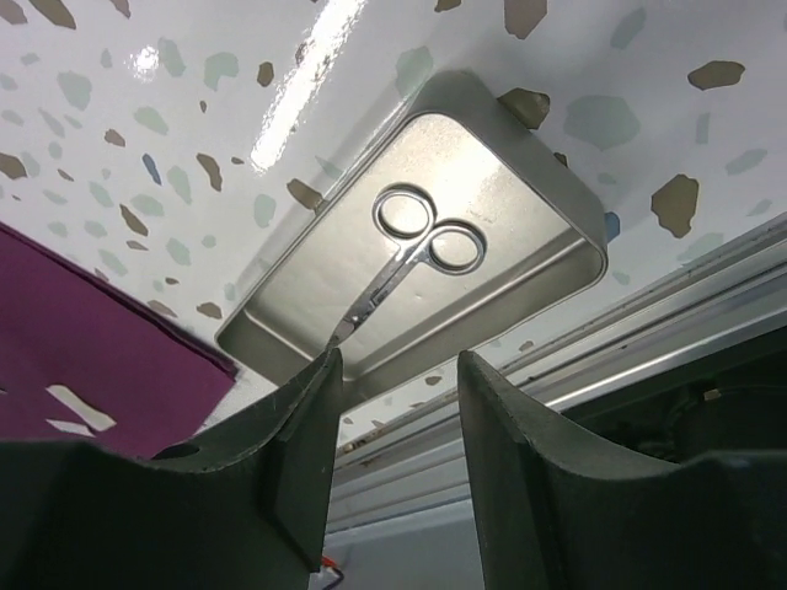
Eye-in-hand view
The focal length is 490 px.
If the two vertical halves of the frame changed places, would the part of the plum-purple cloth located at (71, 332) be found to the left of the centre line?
no

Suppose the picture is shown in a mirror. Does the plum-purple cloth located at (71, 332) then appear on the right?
yes

